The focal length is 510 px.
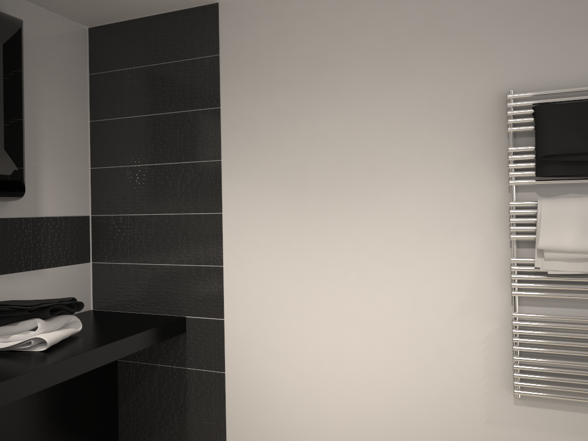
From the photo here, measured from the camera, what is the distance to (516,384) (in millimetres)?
2114

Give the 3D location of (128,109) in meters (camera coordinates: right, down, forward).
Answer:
(-0.95, -0.54, 2.92)

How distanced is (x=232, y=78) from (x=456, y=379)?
5.97ft

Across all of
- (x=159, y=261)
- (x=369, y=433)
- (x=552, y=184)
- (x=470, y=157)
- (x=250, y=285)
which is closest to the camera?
(x=552, y=184)

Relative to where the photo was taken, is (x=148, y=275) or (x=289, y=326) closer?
(x=289, y=326)

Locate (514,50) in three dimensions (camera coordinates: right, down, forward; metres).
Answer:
(0.93, -0.65, 2.16)

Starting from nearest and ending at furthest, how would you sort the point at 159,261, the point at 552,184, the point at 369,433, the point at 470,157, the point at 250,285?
the point at 552,184 → the point at 470,157 → the point at 369,433 → the point at 250,285 → the point at 159,261

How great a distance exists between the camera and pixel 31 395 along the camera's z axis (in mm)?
2404

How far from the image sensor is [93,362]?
214 cm

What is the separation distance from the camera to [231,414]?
8.74 feet

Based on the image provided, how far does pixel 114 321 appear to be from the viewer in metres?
2.69

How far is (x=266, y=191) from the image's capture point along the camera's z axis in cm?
260

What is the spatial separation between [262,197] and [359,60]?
0.82 m

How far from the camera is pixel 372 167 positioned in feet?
7.84

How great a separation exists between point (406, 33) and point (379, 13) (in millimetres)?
162

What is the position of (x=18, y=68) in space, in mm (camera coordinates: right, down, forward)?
(-1258, -618, 2325)

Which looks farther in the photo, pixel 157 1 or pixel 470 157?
pixel 157 1

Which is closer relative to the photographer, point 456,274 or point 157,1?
point 456,274

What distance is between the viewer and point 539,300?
2.12 m

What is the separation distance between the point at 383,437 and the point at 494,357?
641mm

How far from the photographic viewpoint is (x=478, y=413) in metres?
2.21

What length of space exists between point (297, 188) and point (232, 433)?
4.36ft

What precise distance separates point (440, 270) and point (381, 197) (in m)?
0.42
